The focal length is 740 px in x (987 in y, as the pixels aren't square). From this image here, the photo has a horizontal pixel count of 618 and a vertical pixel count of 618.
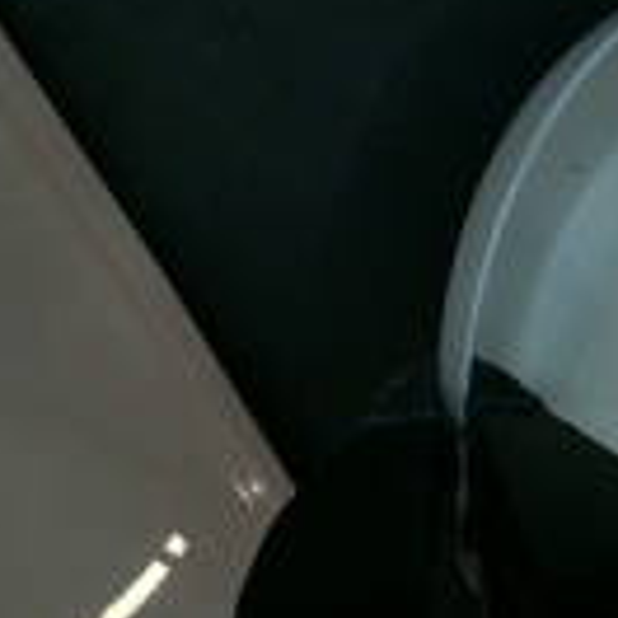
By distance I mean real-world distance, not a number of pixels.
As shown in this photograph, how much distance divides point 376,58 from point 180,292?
57mm

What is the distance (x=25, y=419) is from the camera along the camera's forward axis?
16.6cm

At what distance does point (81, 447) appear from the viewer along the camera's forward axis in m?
0.167

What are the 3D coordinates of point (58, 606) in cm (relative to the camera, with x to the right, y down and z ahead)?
(-5.5, 5.0, 17.3)

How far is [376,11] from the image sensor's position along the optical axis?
6.12 inches

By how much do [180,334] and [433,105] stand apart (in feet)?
0.217

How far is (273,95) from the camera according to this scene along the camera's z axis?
6.22 inches

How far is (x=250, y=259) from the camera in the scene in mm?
162

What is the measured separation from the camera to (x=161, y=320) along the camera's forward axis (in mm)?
163

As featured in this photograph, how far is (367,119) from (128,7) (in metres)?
0.051

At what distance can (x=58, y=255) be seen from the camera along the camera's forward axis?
0.161 metres

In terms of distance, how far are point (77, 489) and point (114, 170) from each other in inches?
2.08

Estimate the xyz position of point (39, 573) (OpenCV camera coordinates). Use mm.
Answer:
(-59, 44, 172)

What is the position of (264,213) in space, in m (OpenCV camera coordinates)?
(-0.009, -0.016, 0.161)

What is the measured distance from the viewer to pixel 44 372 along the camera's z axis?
0.165 metres

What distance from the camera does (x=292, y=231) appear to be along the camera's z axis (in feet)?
0.533

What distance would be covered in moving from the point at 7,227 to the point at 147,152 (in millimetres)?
31

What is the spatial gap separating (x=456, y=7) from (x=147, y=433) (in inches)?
3.81
